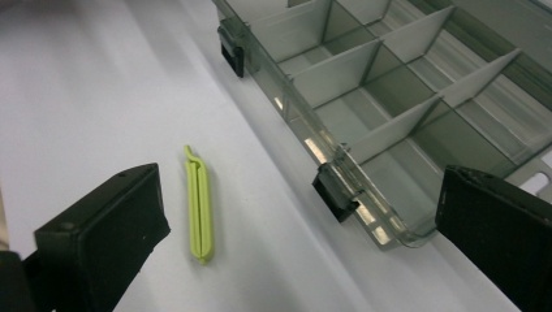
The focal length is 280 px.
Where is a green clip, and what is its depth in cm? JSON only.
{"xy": [199, 207], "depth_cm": 15.0}
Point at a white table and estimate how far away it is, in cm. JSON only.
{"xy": [78, 98], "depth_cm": 19.4}
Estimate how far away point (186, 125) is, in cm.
18.5
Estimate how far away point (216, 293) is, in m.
0.14
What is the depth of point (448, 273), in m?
0.15
